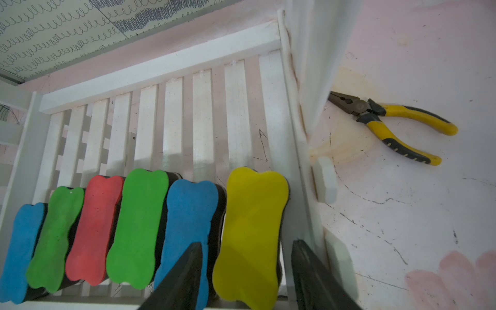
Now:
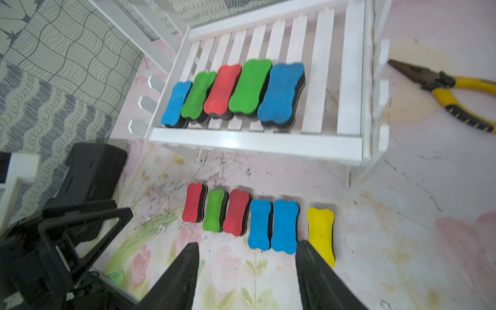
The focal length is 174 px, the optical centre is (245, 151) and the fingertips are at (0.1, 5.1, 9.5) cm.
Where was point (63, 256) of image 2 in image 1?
out of view
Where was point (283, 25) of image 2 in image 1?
[180, 88]
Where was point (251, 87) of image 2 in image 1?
[141, 231]
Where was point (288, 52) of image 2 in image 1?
[194, 133]
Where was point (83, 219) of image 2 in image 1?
out of view
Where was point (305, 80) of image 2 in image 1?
[224, 198]
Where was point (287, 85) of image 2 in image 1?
[196, 227]
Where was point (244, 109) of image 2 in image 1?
[133, 281]
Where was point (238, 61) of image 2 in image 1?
[124, 148]
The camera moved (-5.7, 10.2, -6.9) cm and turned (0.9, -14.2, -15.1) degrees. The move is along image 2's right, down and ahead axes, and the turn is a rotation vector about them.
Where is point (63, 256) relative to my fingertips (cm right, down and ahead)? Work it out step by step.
Match in image 1: out of view, so can't triangulate
Depth by eye ≈ 17.2 cm
Right of the camera ≈ -18.1 cm
Down from the camera ≈ 9.7 cm
From the fingertips = (right, down, depth) - fingertips = (-18.1, 9.7, 17.2) - (0.1, 5.1, 9.5) = (-18.2, 4.6, 7.7) cm
Between the fingers? no
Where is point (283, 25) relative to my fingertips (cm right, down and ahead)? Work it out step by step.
Match in image 1: (180, 88)
Lens distortion: small, but non-square pixels can throw off triangulation
Depth by eye ≈ 24.4 cm
Right of the camera ≈ 5.3 cm
Down from the camera ≈ -16.5 cm
From the fingertips = (right, down, depth) - fingertips = (5.3, -16.5, 24.4) - (0.1, 5.1, 9.5) = (5.2, -21.6, 14.9) cm
Between the fingers? no
